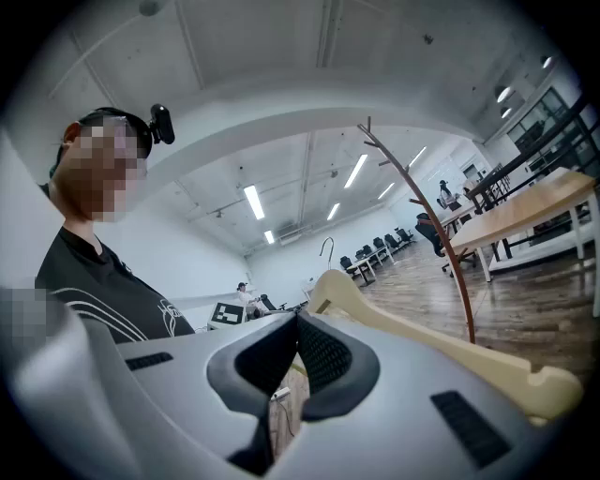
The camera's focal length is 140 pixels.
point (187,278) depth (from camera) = 199.3 cm
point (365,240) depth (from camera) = 562.9 cm
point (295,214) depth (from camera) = 497.6 cm
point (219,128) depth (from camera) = 75.8 cm
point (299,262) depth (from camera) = 558.2 cm
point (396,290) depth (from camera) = 254.8 cm
